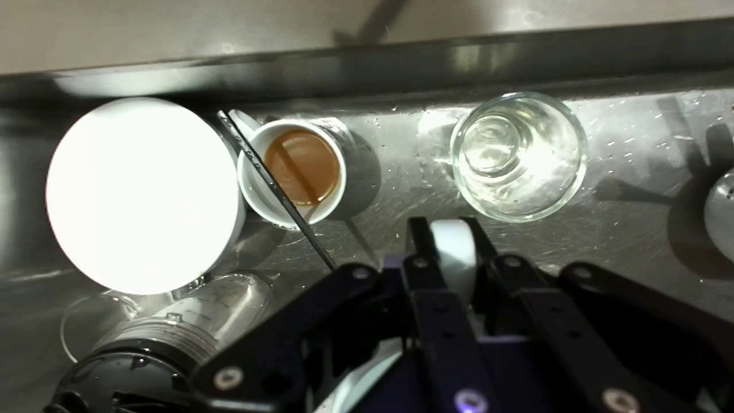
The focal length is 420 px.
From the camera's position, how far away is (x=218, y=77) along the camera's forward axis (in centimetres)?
25.2

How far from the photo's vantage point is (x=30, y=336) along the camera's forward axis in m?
0.430

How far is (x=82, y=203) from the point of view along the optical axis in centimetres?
35.1

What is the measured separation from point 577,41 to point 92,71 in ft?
0.841

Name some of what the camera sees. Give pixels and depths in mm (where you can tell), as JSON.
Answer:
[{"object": "dark stick", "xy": [269, 179], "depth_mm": 335}, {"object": "round white dish", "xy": [143, 195], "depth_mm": 346}, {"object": "clear glass", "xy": [521, 160]}]

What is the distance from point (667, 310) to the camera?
10.4 cm

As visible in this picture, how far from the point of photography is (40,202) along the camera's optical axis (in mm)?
377

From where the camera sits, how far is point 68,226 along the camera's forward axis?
0.350 metres

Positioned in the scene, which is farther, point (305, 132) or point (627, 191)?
point (627, 191)

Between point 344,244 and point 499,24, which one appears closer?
point 499,24

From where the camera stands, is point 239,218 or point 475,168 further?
point 475,168

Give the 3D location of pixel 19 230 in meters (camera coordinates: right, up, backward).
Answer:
(-0.315, -0.020, -0.378)

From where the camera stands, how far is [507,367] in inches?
3.46

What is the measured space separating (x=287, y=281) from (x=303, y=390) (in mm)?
360

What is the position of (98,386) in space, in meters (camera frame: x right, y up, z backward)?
(-0.150, -0.099, -0.233)

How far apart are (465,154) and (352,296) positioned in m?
0.293

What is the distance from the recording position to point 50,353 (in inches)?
17.09

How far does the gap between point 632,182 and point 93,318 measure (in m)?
0.543
